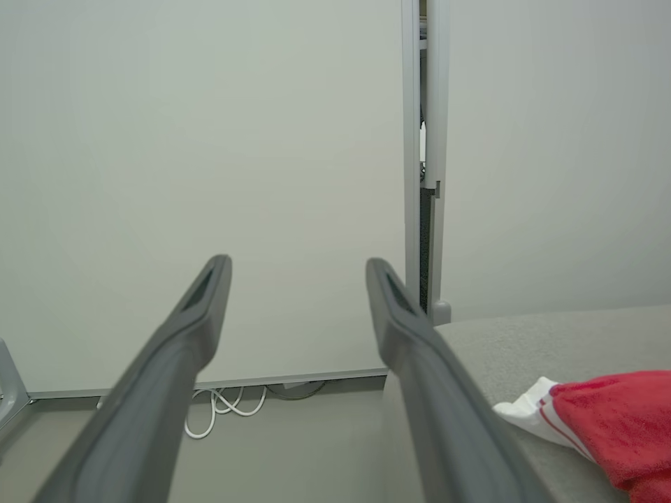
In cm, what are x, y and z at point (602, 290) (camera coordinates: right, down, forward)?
(58.5, 8.5, 79.5)

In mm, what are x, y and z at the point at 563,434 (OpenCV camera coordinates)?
(171, 138, 267)

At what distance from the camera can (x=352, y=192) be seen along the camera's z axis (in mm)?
682

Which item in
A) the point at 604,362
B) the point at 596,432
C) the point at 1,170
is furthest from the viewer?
the point at 1,170

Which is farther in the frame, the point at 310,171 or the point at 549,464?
the point at 310,171

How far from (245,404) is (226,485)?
20.9 cm

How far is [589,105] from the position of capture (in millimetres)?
658

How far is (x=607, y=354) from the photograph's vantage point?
1.259 feet

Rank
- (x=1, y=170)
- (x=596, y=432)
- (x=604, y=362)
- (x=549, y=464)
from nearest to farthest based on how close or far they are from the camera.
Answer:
(x=596, y=432) < (x=549, y=464) < (x=604, y=362) < (x=1, y=170)

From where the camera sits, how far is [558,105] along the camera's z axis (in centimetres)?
65.4

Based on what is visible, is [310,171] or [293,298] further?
[293,298]

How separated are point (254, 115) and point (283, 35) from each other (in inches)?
5.62

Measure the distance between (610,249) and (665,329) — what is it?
15.84 inches

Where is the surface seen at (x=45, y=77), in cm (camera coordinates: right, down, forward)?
(-53.5, -32.2, 56.2)

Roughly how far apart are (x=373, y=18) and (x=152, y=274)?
65.6cm

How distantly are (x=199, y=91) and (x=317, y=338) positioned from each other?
0.56 m

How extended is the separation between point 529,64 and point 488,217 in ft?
0.93

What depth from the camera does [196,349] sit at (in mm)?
79

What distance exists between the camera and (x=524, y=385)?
13.98 inches

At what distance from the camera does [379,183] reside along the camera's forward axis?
68.0 centimetres

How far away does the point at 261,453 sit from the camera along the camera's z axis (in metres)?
0.71

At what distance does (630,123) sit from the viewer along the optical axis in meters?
0.67
